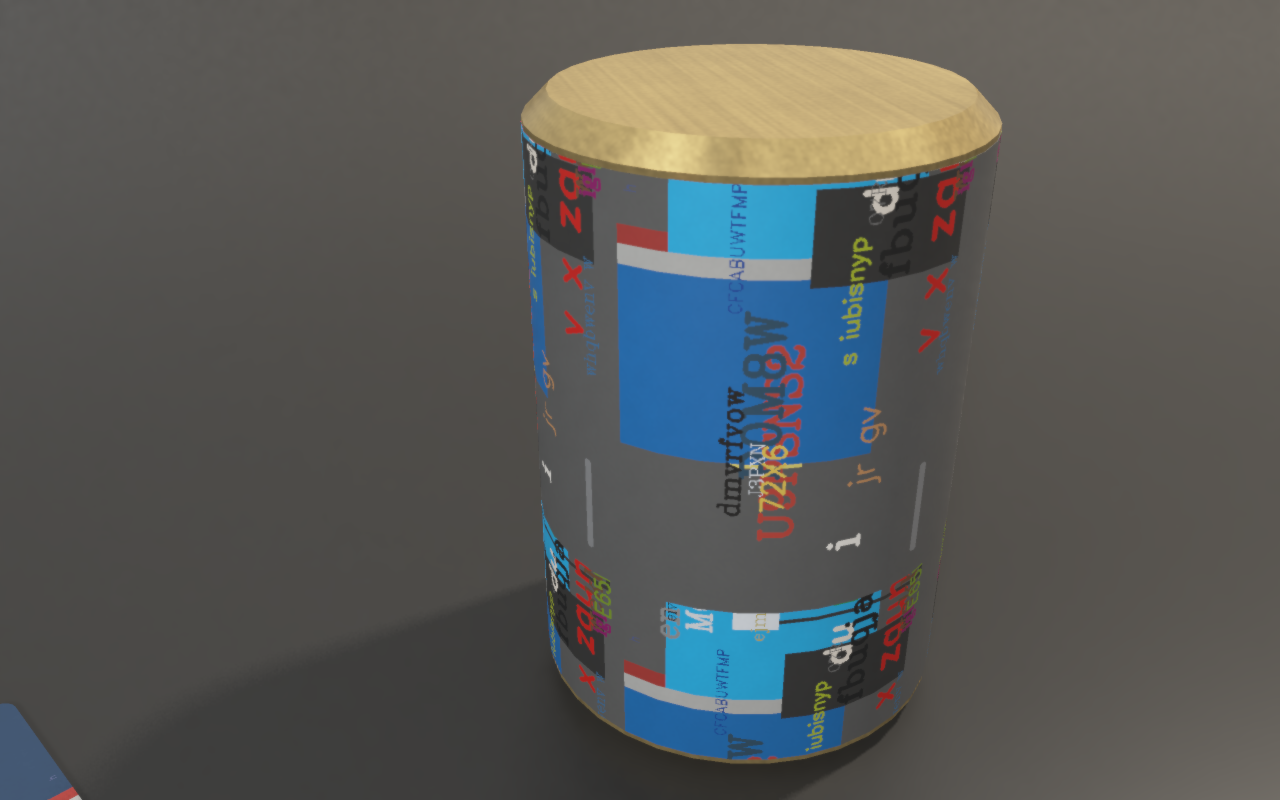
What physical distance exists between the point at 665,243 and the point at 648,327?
0.013 meters

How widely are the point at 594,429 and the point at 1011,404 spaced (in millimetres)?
180

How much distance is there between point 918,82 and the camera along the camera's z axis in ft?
0.578

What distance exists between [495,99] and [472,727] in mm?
502

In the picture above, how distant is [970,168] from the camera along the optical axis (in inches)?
6.19

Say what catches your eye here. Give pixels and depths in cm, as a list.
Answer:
- can (750, 381): 15.9 cm

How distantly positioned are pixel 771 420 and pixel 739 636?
0.039 metres

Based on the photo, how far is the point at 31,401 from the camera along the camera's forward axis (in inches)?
12.65

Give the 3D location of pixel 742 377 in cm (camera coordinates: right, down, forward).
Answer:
(1.4, -0.3, 15.9)

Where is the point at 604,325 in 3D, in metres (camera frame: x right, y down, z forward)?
(-0.005, -0.011, 0.164)

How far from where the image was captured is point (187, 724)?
0.208 m

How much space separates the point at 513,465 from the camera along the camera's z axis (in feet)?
0.946

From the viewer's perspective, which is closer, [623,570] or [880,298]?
[880,298]

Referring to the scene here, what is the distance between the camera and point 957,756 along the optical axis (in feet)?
0.654

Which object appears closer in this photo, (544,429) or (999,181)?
(544,429)

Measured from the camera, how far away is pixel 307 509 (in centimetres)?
27.1

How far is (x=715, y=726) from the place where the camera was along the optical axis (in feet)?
0.622

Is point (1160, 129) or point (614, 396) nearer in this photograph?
point (614, 396)
